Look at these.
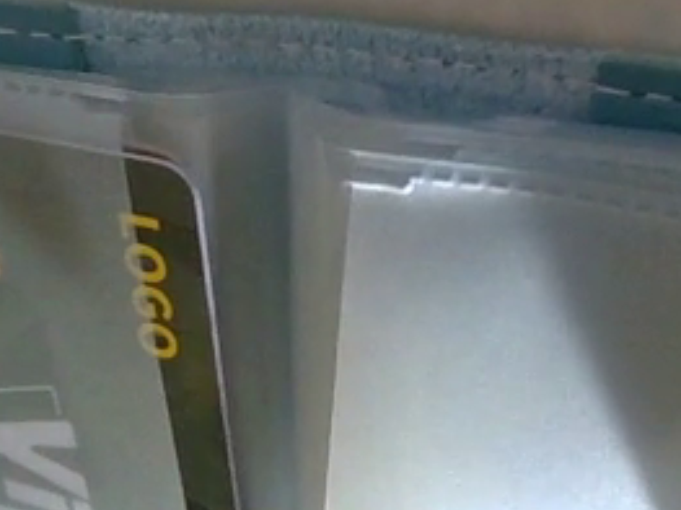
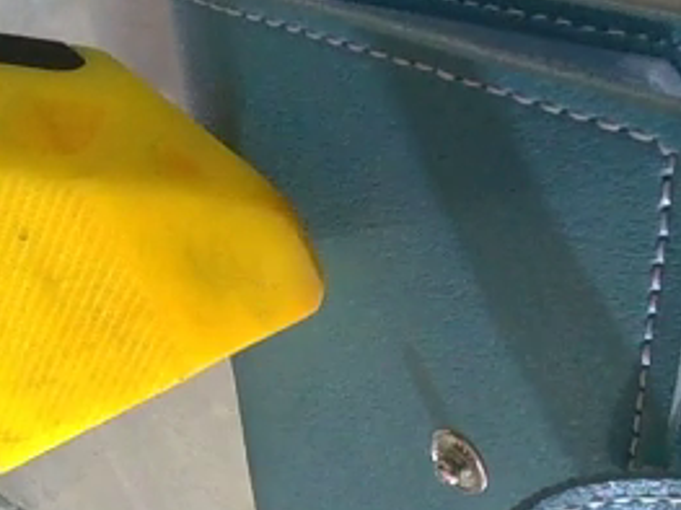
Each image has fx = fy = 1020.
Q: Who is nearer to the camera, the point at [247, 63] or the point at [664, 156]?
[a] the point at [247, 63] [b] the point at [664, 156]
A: b
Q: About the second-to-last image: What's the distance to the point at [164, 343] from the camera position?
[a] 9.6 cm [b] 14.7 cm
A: a
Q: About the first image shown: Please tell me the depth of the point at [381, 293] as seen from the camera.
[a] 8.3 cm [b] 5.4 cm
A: a
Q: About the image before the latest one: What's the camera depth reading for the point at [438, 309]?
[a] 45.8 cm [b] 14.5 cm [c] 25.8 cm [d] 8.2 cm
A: d
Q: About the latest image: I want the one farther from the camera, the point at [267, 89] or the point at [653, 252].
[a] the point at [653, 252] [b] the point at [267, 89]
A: b
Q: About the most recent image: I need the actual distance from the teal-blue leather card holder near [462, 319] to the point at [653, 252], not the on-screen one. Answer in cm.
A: 2.7 cm
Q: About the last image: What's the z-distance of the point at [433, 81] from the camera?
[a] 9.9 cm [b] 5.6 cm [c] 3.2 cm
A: a
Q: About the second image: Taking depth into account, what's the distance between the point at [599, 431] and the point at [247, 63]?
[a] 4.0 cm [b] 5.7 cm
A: b
